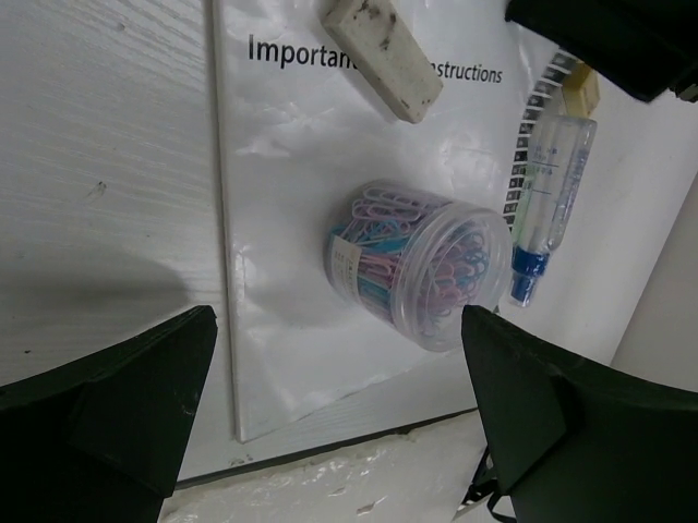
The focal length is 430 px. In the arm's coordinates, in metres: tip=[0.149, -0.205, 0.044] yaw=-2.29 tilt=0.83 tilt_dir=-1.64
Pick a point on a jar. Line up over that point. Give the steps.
Jar: pixel (419, 268)
Going straight down, the gripper lands at: (272, 276)
Offset right in the image: about 0.030 m
Offset up in the image: about 0.013 m
Image right, in the arm's axes = (cos(yaw), sin(yaw)) = (cos(-2.29), sin(-2.29)) = (-0.659, -0.752)
Image up, in the arm's axes = (-sin(yaw), cos(yaw)) = (0.752, -0.659)
Move = offset right * image right + offset up * image up = 0.030 * (-0.659, -0.752) + 0.013 * (0.752, -0.659) = (-0.010, -0.031) m
Target = tip + move = (0.149, -0.205) + (-0.010, -0.031) = (0.139, -0.236) m
Distance to move = sqrt((-0.010)^2 + (-0.031)^2) = 0.033 m
Already lined up (within 0.02 m)? 0.033 >= 0.02, so no
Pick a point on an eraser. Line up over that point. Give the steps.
Eraser: pixel (382, 49)
Going straight down, the gripper lands at: (272, 276)
Offset right in the image: about 0.042 m
Offset up in the image: about 0.085 m
Image right, in the arm's axes = (cos(yaw), sin(yaw)) = (cos(-2.29), sin(-2.29)) = (-0.659, -0.752)
Image up, in the arm's axes = (-sin(yaw), cos(yaw)) = (0.752, -0.659)
Move = offset right * image right + offset up * image up = 0.042 * (-0.659, -0.752) + 0.085 * (0.752, -0.659) = (0.036, -0.088) m
Target = tip + move = (0.149, -0.205) + (0.036, -0.088) = (0.185, -0.293) m
Distance to move = sqrt(0.036^2 + (-0.088)^2) = 0.095 m
Already lined up (within 0.02 m)? 0.095 >= 0.02, so no
